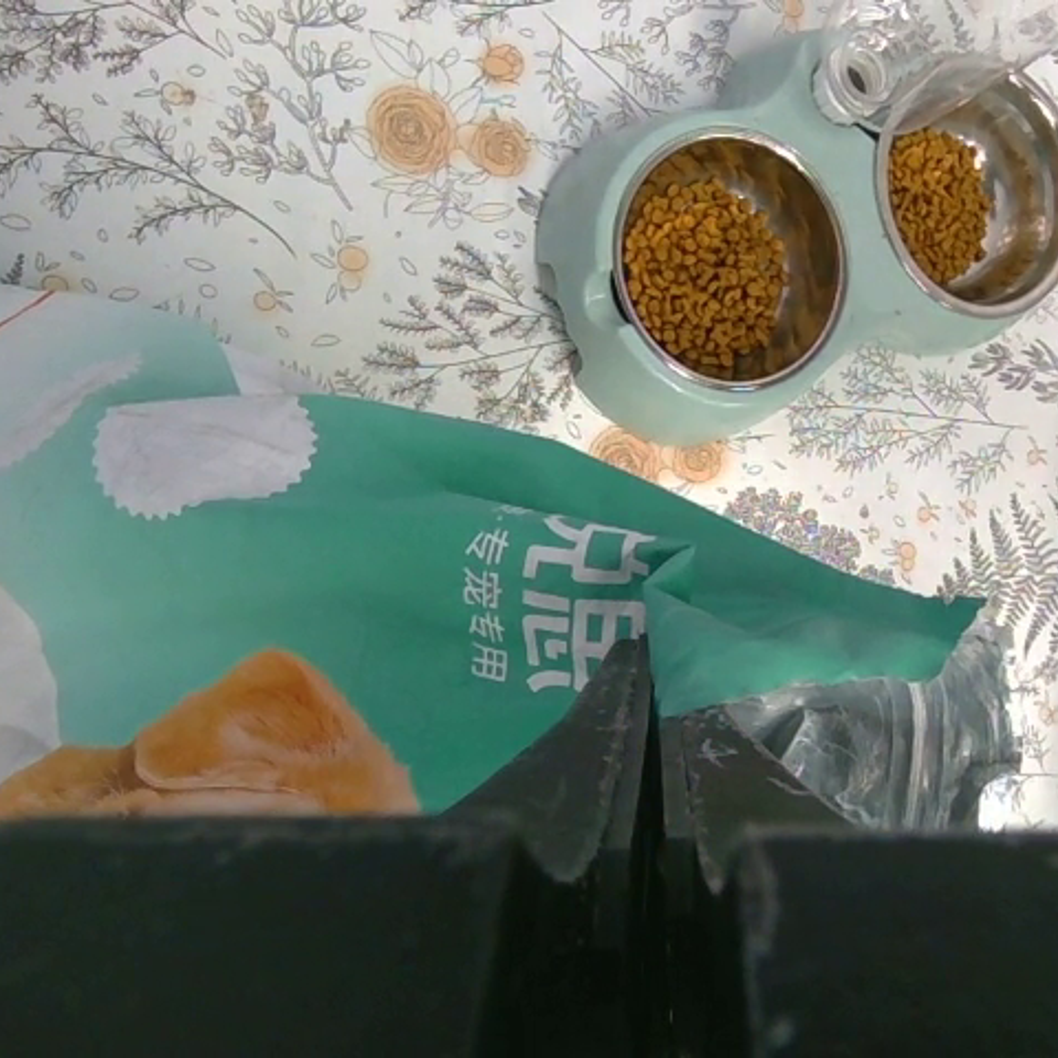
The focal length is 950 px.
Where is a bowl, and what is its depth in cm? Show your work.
Position in the image: (750, 164)
Endpoints: (729, 128), (729, 391)
Span in the image = 391 - 128 = 263 px
True span ≈ 12.0 cm
Distance = focal length · true span / span in the image = 950 · 12.0 / 263 = 43.3 cm
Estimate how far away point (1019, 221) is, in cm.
52.8
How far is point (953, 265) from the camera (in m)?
0.525
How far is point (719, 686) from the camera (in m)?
0.124
